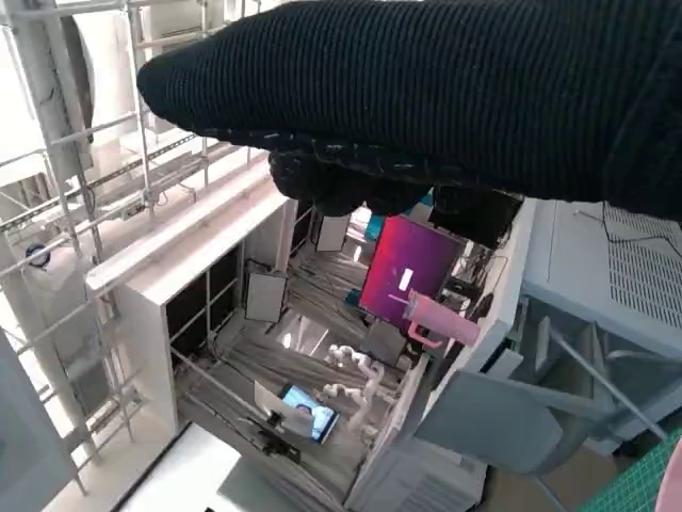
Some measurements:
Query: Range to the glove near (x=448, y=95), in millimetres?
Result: 64 millimetres.
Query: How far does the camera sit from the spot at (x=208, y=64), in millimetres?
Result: 80 millimetres.
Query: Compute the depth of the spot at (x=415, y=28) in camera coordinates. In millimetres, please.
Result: 64 millimetres.
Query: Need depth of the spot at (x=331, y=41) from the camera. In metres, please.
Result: 0.068 metres.
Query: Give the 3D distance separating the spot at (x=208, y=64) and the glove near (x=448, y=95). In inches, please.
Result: 1.8 inches.
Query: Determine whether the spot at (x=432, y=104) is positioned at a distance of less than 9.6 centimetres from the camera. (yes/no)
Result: Yes.
